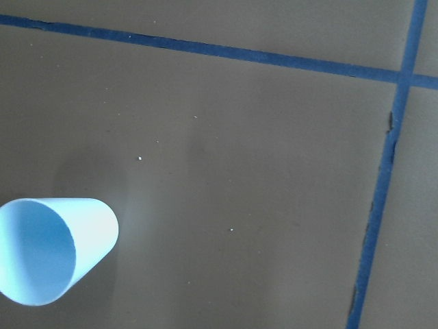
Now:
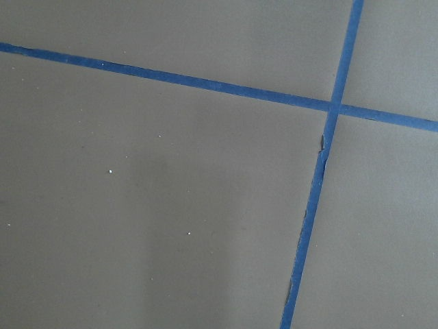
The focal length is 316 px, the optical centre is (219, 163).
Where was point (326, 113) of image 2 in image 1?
[395, 85]
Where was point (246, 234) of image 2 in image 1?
[299, 231]
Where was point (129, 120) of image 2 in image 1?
[160, 100]
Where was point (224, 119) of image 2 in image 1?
[272, 95]
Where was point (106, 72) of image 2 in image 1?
[134, 45]
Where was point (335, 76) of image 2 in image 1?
[404, 41]
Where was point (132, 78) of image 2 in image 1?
[163, 51]
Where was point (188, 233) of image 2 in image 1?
[230, 229]
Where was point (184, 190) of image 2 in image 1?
[224, 179]
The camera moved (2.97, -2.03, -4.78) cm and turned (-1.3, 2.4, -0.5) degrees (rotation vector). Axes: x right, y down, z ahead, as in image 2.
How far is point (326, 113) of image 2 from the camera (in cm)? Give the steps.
In image 1: (395, 85)
Lens distortion: small
Without the rotation = (395, 85) rotated by (1.3, -2.4, 0.5) degrees = (380, 81)
Shift in x = 380 - 326 = 54 px
Pixels from centre = 380 - 219 = 161 px
Depth = (focal length * move right - pixels from centre * move ahead) / shift = (316 * 2.97 - 161 * (-4.78)) / 54 = (938.52 - (-769.58)) / 54 = 1708.1 / 54 = 31.6 cm
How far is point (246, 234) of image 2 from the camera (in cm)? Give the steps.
In image 1: (299, 231)
Lens distortion: small
Without the rotation = (299, 231) rotated by (1.3, -2.4, 0.5) degrees = (284, 224)
Shift in x = 284 - 246 = 38 px
Pixels from centre = 284 - 219 = 65 px
Depth = (focal length * move right - pixels from centre * move ahead) / shift = (316 * 2.97 - 65 * (-4.78)) / 38 = (938.52 - (-310.7)) / 38 = 1249.22 / 38 = 32.9 cm
